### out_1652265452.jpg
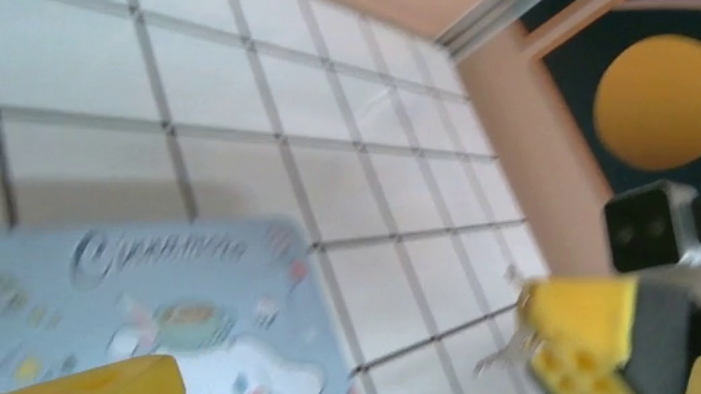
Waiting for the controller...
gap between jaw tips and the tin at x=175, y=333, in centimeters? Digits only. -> 17.8
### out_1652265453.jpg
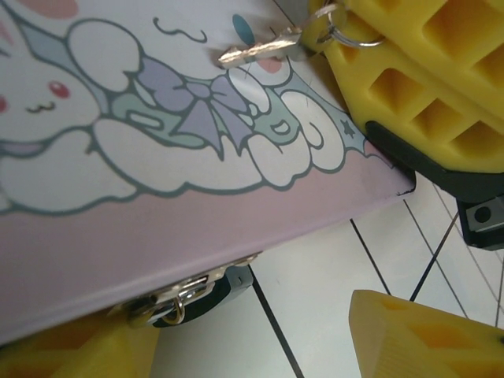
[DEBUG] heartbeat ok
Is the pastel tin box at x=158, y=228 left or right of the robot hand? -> left
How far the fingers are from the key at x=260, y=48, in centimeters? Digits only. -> 7.0
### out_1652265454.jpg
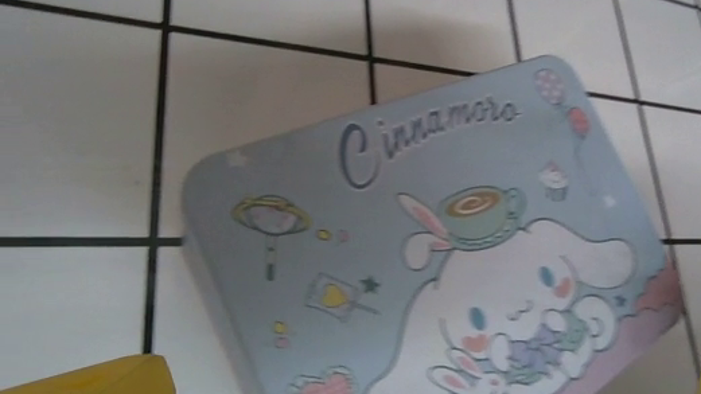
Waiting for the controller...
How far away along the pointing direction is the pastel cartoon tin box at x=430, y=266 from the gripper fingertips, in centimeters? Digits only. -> 8.0
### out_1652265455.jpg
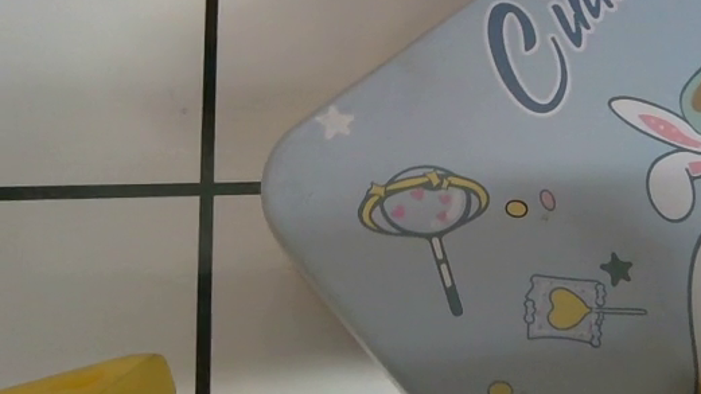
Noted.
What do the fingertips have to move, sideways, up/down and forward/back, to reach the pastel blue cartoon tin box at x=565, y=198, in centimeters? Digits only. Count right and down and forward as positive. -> (2.3, -2.8, 1.6)
